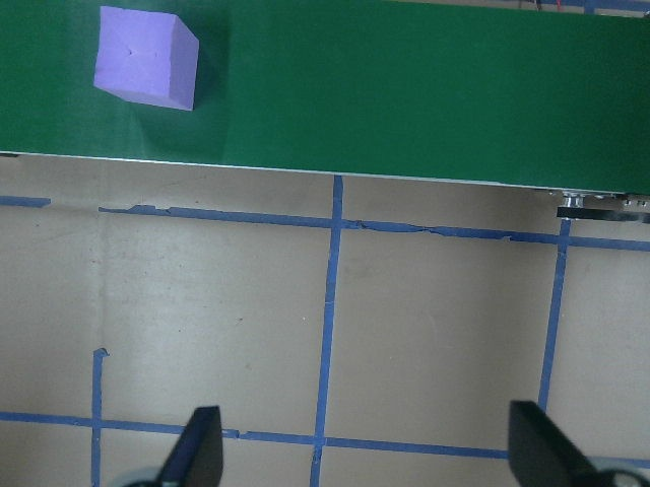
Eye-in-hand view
Depth to point (25, 333), please. Tell me briefly.
Answer: Depth: 52.0 cm.
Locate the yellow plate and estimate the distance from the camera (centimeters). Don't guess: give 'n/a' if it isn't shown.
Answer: n/a
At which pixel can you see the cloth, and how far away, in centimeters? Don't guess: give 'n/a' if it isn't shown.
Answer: n/a
Do you think point (91, 264) or the purple block is closer to the camera? Tell me briefly. Don't guess: give 'n/a' if it isn't shown.
Answer: The purple block is the nearer one.
